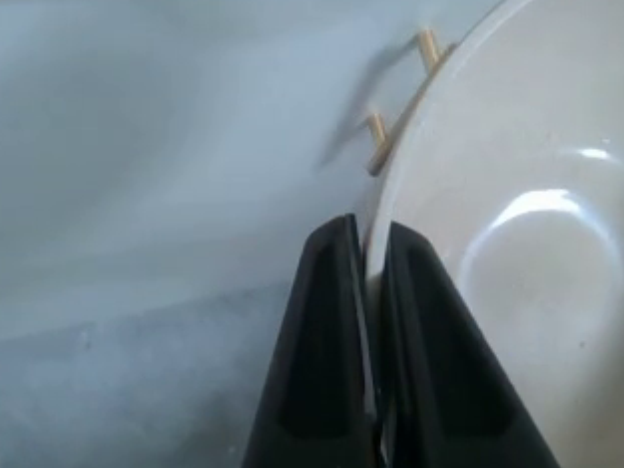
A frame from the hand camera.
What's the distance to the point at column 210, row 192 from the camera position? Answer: 42.4 cm
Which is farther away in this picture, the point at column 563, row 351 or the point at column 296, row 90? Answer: the point at column 296, row 90
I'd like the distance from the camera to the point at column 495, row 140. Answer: 15.3 cm
